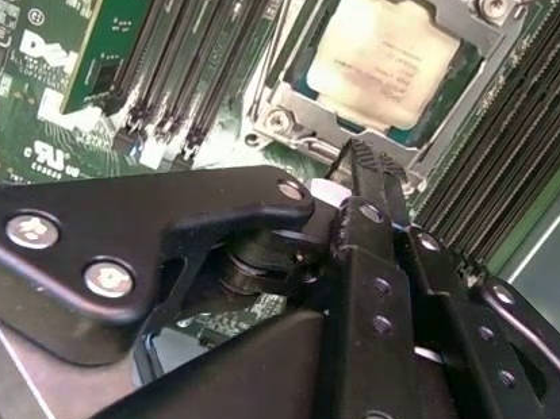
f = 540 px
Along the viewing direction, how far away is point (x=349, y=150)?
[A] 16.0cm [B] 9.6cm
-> A
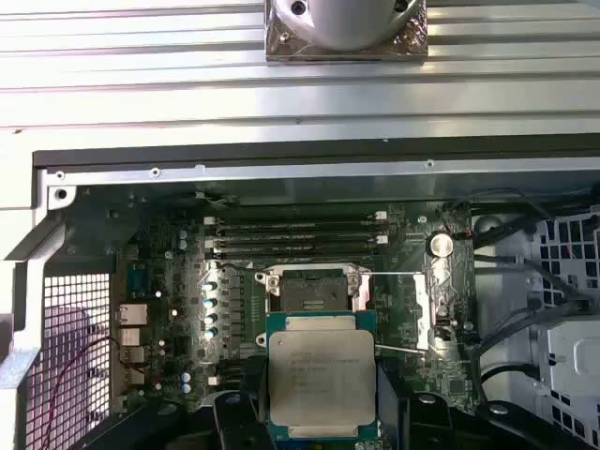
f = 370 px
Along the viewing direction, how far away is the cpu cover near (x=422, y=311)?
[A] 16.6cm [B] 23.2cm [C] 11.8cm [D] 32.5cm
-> D
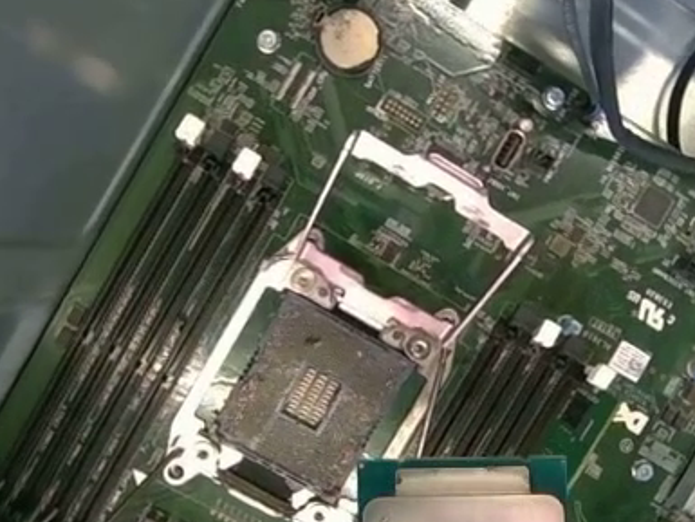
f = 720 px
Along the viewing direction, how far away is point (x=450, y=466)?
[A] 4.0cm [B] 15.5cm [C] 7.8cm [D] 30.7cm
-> B
